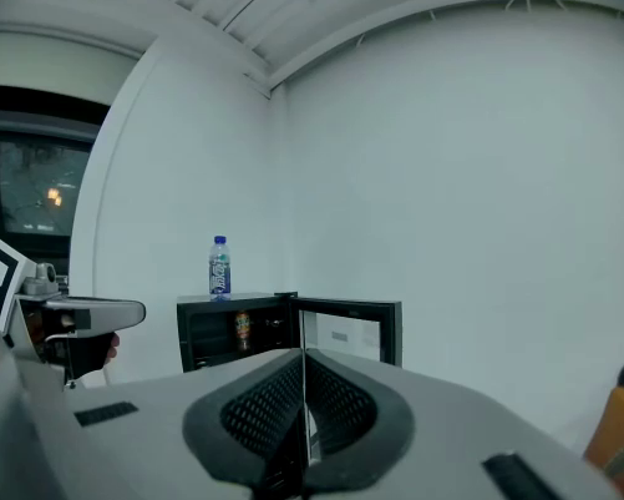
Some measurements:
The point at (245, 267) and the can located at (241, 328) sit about 41.3 centimeters from each other.
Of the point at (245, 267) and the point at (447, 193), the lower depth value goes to the point at (447, 193).
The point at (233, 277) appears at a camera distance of 94.3 centimeters.
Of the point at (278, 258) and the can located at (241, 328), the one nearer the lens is the can located at (241, 328).
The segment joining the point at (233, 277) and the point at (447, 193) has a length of 108.3 centimeters.
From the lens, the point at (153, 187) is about 67.4 centimeters away.
